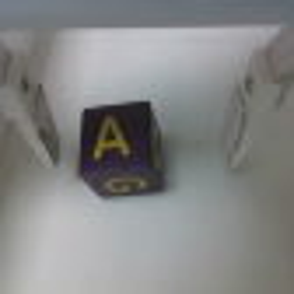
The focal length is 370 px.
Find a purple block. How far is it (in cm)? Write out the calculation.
Location: (120, 152)
Endpoints: (82, 148), (159, 148)
Apparent span = 159 − 82 = 77 px
Physical span ≈ 3.8 cm
Distance from the camera = focal length × physical span / apparent span = 370 × 3.8 / 77 = 18.3 cm
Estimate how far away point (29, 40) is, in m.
0.263
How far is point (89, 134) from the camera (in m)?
0.185
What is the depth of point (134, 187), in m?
0.196
